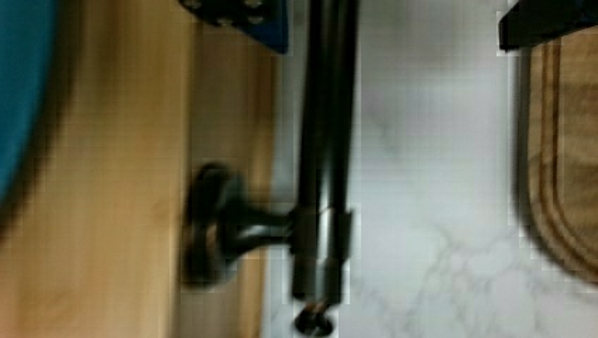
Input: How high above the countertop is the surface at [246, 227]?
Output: 95 millimetres.
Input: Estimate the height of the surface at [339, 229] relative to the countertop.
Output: 89 millimetres.
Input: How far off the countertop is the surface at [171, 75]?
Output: 131 millimetres.
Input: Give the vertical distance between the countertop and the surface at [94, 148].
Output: 131 millimetres.
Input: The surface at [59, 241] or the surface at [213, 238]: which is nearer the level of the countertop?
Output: The surface at [213, 238].
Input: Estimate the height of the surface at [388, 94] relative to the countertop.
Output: 0 millimetres.
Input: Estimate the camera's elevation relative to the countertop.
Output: 258 millimetres.
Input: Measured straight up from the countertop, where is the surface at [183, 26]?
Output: 131 millimetres.
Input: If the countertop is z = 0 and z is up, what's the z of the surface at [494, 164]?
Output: 0 millimetres.
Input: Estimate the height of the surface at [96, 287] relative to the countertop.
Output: 131 millimetres.
